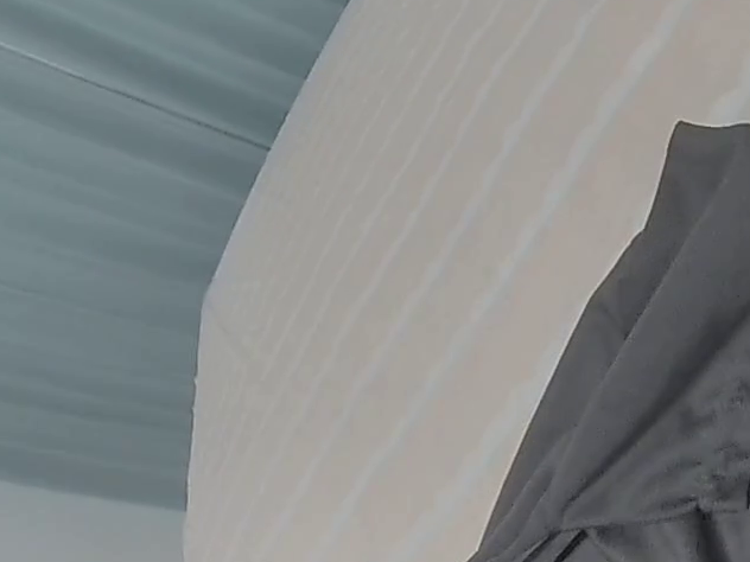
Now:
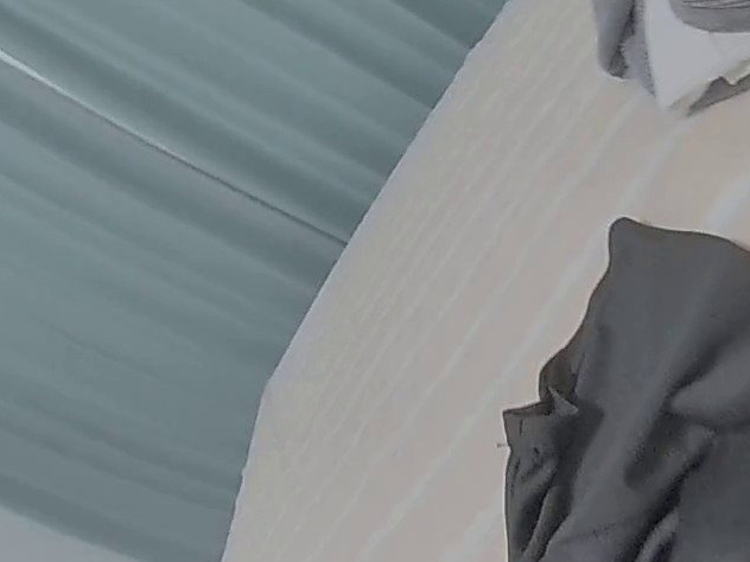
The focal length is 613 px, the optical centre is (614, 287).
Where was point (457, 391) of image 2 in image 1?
[415, 251]
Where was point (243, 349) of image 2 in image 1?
[177, 267]
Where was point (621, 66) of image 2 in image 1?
out of view
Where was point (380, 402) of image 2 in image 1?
[343, 274]
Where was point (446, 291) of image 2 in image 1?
[396, 166]
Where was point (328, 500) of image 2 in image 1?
[304, 371]
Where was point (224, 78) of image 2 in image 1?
out of view
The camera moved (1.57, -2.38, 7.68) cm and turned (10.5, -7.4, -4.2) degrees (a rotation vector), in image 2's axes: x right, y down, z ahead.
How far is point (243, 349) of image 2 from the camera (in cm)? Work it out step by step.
Same point in image 1: (177, 267)
Lens distortion: too large to triangulate
Depth ~ 158.8 cm
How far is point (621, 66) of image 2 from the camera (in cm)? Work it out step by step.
Same point in image 1: out of view, so can't triangulate
Depth ~ 40.1 cm
